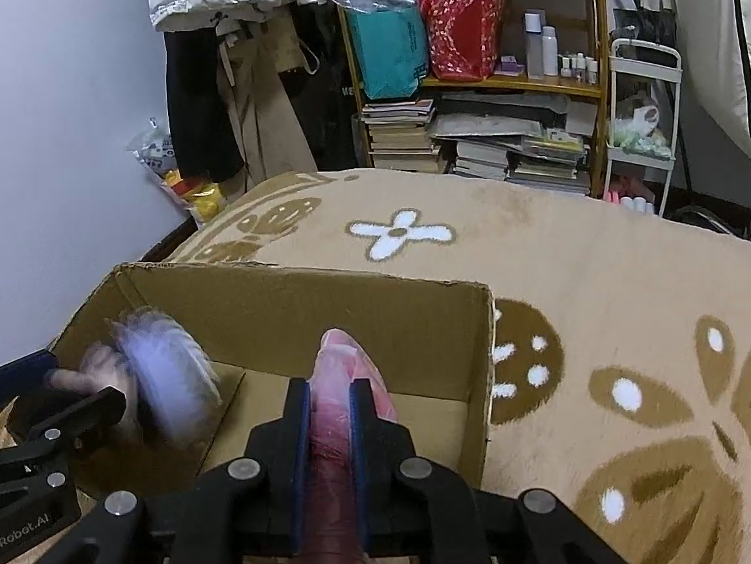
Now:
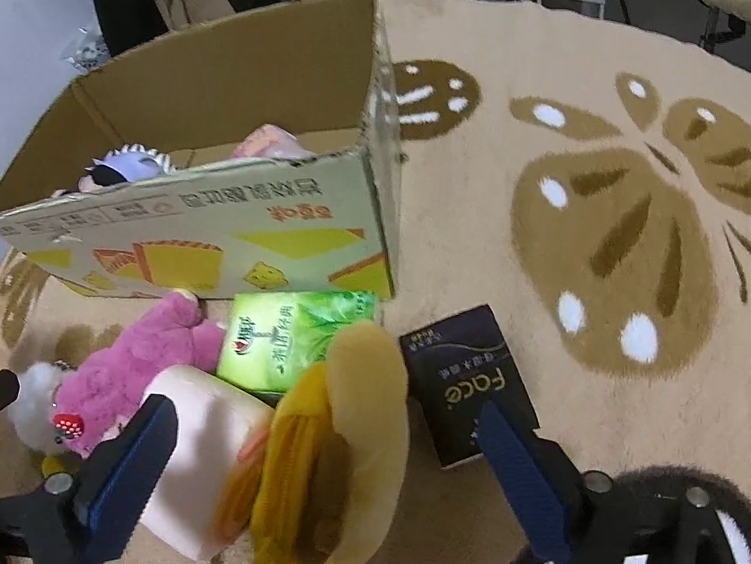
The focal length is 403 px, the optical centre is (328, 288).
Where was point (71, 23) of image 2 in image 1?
[142, 112]
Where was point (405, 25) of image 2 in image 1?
[490, 235]
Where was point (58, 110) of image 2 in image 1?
[99, 304]
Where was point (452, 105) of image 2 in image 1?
[531, 376]
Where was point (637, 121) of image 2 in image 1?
[710, 392]
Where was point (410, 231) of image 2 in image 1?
hidden
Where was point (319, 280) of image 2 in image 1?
out of view
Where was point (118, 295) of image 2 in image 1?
hidden
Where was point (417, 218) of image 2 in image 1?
hidden
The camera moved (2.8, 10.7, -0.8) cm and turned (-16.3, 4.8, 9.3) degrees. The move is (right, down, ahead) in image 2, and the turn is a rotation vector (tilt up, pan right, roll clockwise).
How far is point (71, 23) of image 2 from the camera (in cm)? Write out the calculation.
In image 1: (142, 112)
Lens distortion: too large to triangulate
Estimated depth: about 84.3 cm
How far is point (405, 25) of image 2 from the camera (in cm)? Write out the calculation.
In image 1: (490, 235)
Lens distortion: too large to triangulate
Estimated depth: about 36.9 cm
